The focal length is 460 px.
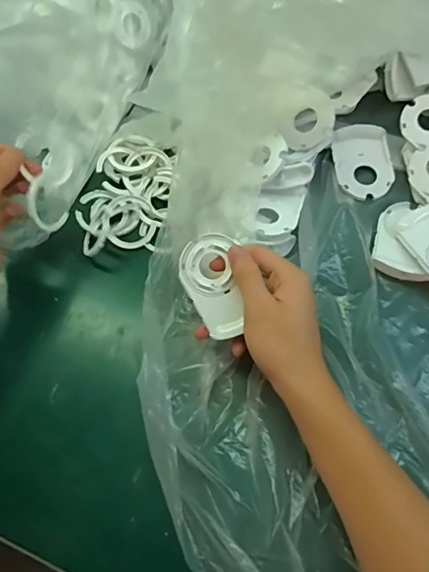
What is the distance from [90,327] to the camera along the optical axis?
1.367 ft

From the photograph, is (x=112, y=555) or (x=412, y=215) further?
(x=412, y=215)

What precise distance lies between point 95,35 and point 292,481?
45.9 centimetres

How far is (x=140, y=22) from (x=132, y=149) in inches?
5.75

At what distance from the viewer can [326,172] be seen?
0.466 meters

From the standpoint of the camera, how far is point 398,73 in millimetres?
470

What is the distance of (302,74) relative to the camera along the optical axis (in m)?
0.440

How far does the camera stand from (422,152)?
450 mm

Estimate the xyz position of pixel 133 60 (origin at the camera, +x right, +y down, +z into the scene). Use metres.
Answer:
(-0.087, -0.243, 0.495)

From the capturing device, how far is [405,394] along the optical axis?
0.355 metres

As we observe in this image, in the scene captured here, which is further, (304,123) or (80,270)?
(80,270)

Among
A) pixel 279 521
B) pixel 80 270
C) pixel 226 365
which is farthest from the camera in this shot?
pixel 80 270

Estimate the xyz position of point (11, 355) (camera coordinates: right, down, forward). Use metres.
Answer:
(-0.221, 0.076, 0.499)

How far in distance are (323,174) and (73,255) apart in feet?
0.933

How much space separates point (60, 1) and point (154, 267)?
32.6cm

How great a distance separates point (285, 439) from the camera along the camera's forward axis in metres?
0.350

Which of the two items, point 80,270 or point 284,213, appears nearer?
point 284,213

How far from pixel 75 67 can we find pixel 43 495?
15.75 inches

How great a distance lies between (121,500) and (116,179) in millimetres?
304

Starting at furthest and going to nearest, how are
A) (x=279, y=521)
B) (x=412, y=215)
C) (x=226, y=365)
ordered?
(x=412, y=215) → (x=226, y=365) → (x=279, y=521)

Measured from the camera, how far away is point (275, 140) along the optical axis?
1.402 feet

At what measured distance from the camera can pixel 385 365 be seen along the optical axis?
36.8 cm

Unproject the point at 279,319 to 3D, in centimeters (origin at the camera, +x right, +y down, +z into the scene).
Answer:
(4.7, 2.5, 33.4)
